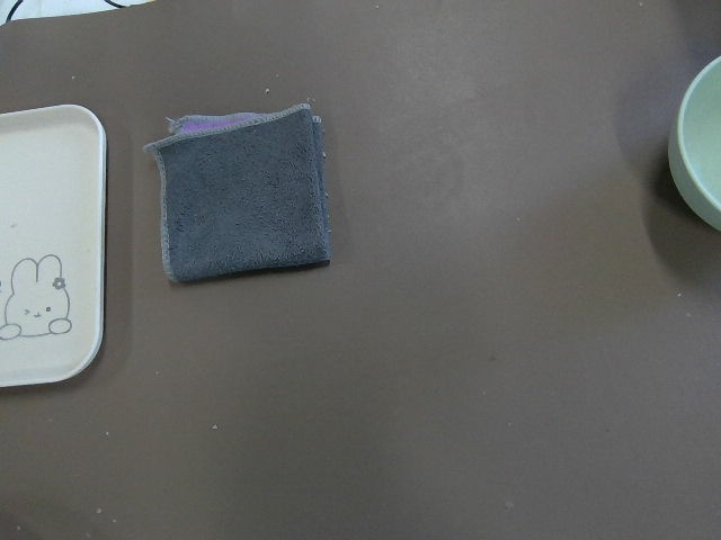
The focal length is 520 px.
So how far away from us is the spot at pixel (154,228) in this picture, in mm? ~405 mm
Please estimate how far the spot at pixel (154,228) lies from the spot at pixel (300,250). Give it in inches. ~4.8 in
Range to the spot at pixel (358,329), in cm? ~37.1 cm
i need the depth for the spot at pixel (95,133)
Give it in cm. ~42.5 cm
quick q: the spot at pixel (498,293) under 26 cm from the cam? no
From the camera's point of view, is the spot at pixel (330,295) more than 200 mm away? yes
